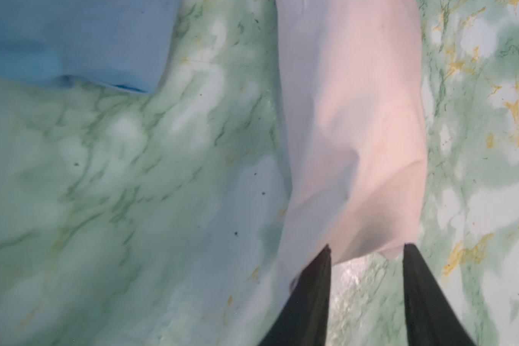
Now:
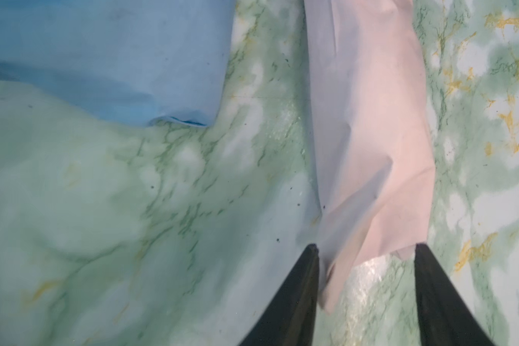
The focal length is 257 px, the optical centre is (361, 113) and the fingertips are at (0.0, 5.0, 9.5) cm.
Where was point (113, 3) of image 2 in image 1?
out of view
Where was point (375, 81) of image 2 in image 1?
[354, 46]
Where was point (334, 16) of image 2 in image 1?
out of view
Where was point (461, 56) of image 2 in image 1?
[466, 33]
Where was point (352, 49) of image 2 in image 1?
[323, 3]
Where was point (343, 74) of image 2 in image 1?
[311, 36]
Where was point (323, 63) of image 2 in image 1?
[290, 23]
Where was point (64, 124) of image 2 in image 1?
out of view
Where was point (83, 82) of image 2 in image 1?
out of view
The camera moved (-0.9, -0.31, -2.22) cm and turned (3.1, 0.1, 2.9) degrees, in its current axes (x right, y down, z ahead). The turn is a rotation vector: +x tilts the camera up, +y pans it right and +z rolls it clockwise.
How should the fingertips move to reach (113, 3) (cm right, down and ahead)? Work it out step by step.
Match in image 1: out of view, so can't triangulate
Estimated depth ≈ 7.9 cm
Right of the camera ≈ -7.7 cm
Down from the camera ≈ -3.2 cm
From the fingertips = (right, down, depth) - fingertips = (-7.7, -3.2, 7.9) - (0.0, 5.0, 9.5) = (-7.7, -8.2, -1.6) cm
Between the fingers? no
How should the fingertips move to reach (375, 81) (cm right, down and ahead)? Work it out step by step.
Match in image 1: (354, 46)
Lens distortion: small
Without the rotation = (354, 46) rotated by (-3.1, -0.1, -2.9) degrees = (351, 61)
Disparity in x = 351 - 375 = -24 px
Pixels from centre = 351 - 361 = -10 px
Depth = (focal length * move right - pixels from centre * move ahead) / disparity = (257 * (-0.9) - (-10) * (-2.22)) / (-24) = (-231.3 - 22.2) / (-24) = -253.5 / (-24) = 10.6 cm
Right of the camera = (x - centre x) * depth / focal length = (375 - 361) * 10.6 / 257 = 0.6 cm
Down from the camera = (y - centre y) * depth / focal length = (81 - 113) * 10.6 / 257 = -1.3 cm
From the fingertips = (right, down, depth) - fingertips = (0.6, -1.3, 10.6) - (0.0, 5.0, 9.5) = (0.6, -6.3, 1.1) cm
Between the fingers? no
